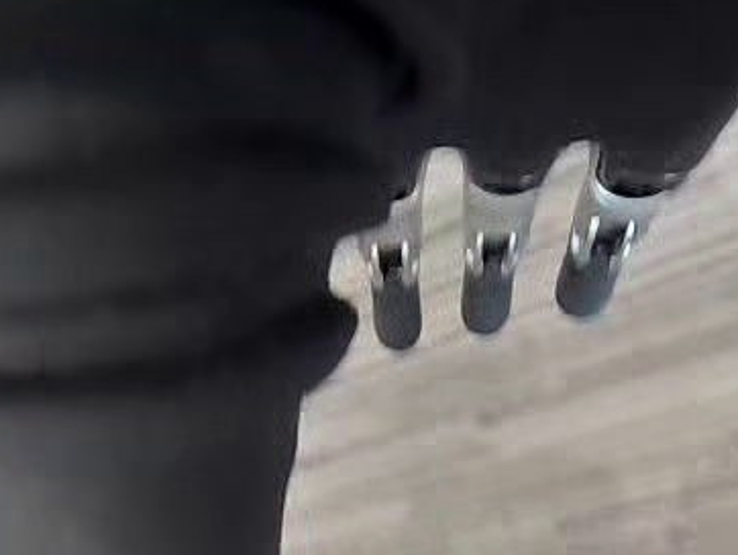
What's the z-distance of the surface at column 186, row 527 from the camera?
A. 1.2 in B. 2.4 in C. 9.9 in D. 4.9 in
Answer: B.
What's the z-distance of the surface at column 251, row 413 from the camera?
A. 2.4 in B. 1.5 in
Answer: A.
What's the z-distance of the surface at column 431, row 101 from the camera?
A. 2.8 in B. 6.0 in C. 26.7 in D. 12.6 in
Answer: A.
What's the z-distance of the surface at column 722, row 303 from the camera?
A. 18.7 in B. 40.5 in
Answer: A.
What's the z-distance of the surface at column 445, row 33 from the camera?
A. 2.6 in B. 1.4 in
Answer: A.
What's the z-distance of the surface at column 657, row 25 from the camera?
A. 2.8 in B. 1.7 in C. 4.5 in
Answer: A.
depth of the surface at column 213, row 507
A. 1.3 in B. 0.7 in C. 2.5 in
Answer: C.
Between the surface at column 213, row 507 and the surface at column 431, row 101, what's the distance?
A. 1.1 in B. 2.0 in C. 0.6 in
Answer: B.
